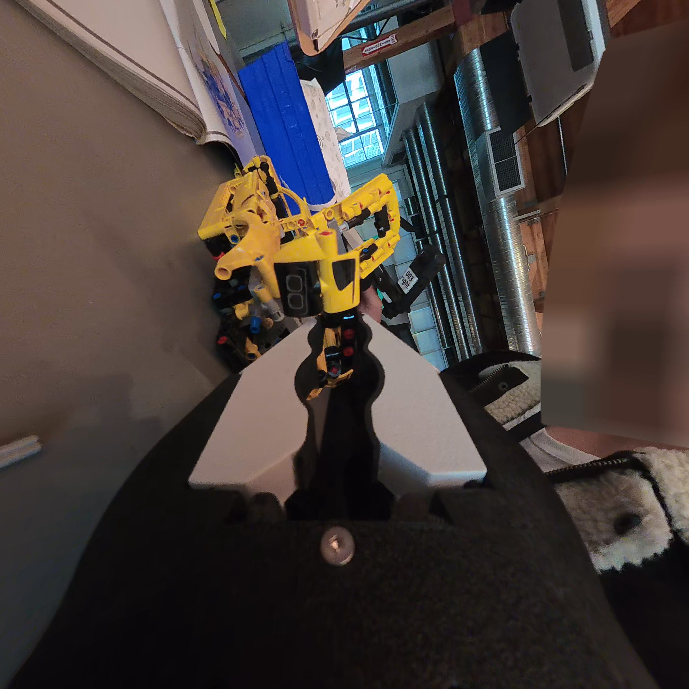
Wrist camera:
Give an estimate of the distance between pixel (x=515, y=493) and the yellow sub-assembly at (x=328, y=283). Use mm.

90 mm.

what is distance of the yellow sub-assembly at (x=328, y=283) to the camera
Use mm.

116 mm.

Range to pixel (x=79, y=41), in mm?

126 mm.

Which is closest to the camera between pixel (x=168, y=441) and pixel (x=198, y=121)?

Pixel (x=168, y=441).

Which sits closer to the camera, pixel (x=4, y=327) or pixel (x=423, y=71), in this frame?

Pixel (x=4, y=327).

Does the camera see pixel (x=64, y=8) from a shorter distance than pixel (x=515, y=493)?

No.

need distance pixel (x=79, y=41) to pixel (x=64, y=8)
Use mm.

10 mm.

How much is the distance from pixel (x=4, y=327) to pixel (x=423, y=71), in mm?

6344 mm.

